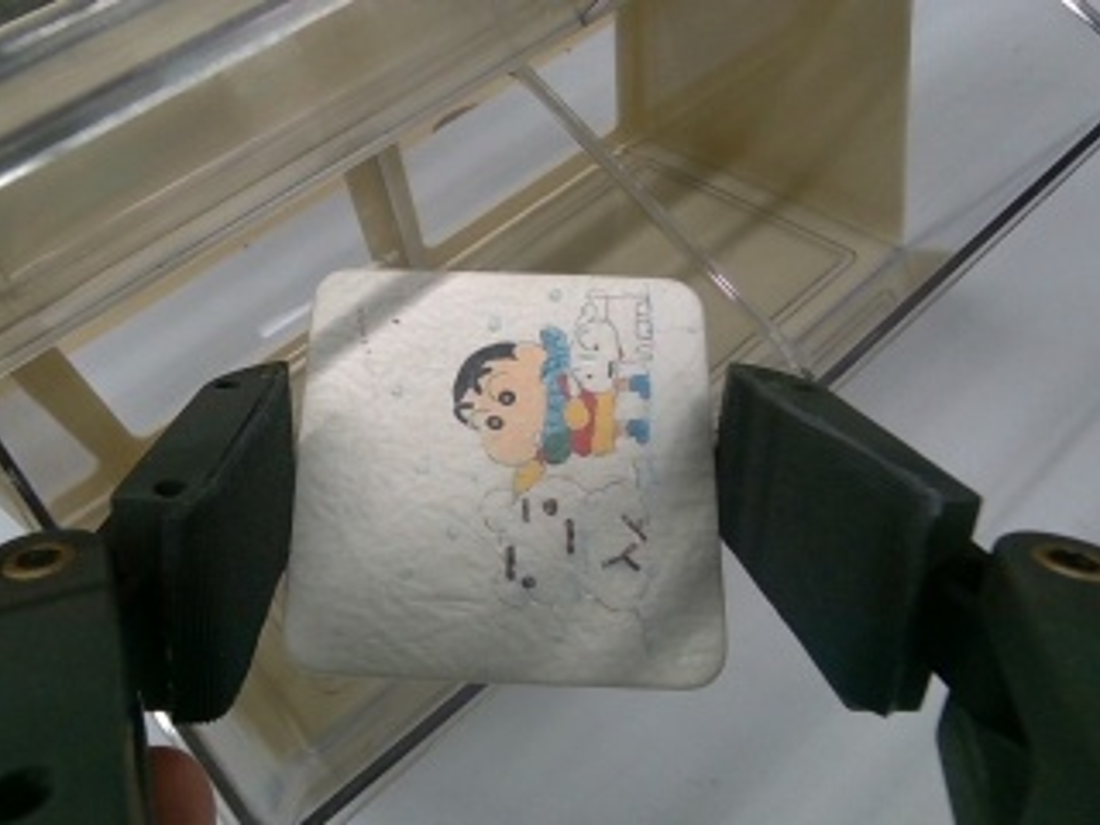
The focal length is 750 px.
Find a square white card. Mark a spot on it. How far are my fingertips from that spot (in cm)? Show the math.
Where the fingertips would meet: pixel (517, 462), depth: about 11.4 cm
Square white card: pixel (507, 472), depth: about 9.0 cm
Forward = object depth - fingertip depth = 9.0 - 11.4 = -2.4 cm
Right of the fingertips: about -0.3 cm
Down from the fingertips: about 0.0 cm
Total distance = sqrt(forward^2 + right^2 + down^2) = sqrt((-2.4)^2 + (-0.3)^2 + 0.0^2) = 2.4 cm
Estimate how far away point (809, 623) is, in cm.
8.0
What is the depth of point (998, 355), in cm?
23.5
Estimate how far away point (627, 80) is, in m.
0.309
